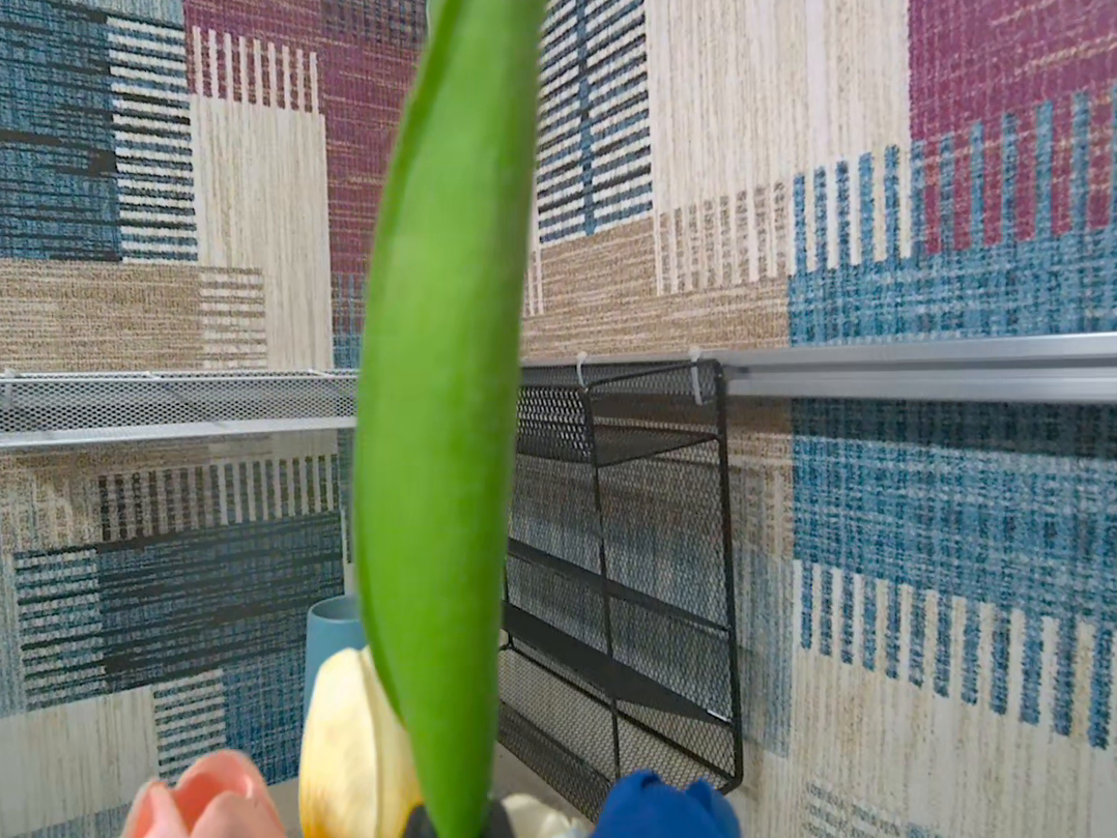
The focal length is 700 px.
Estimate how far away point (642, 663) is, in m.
0.633
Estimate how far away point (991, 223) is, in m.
0.379
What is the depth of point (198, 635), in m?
0.737
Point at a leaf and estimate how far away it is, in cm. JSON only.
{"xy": [469, 124], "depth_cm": 6.4}
